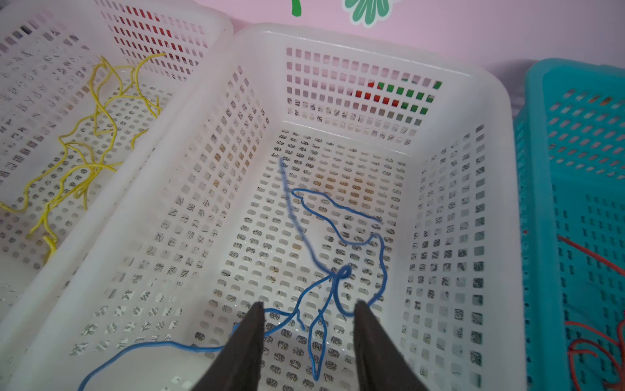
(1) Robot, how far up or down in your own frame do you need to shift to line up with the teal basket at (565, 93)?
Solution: 71 millimetres up in the wrist view.
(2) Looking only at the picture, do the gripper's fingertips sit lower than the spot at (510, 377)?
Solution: No.
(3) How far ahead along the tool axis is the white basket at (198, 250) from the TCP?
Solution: 108 millimetres forward.
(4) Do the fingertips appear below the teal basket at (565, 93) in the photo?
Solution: Yes.
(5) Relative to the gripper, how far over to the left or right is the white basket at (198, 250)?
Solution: It comes to 107 millimetres left.
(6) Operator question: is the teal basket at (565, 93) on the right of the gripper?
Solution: Yes.
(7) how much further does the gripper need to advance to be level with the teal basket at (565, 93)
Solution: 167 millimetres in the pointing direction.
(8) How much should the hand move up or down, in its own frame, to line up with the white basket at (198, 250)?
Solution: It's 60 millimetres down.
